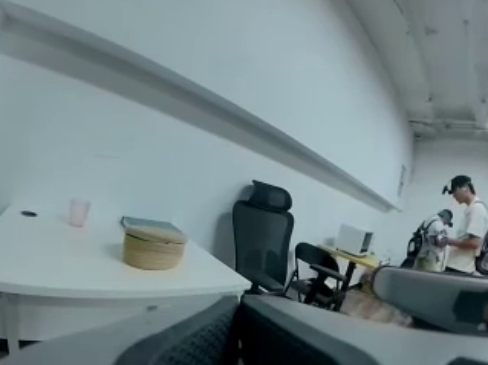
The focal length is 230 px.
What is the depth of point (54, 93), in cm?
79.8
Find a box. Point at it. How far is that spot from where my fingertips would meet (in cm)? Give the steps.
Where the fingertips would meet: at (251, 282), depth: about 11.0 cm
Box: at (152, 242), depth: about 65.7 cm
Ahead = object depth - fingertip depth = 65.7 - 11.0 = 54.7 cm
Right of the fingertips: about -25.8 cm
Down from the fingertips: about 14.2 cm
Distance = sqrt(ahead^2 + right^2 + down^2) = sqrt(54.7^2 + (-25.8)^2 + 14.2^2) = 62.1 cm
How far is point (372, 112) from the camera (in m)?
2.47
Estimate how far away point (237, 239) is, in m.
1.32
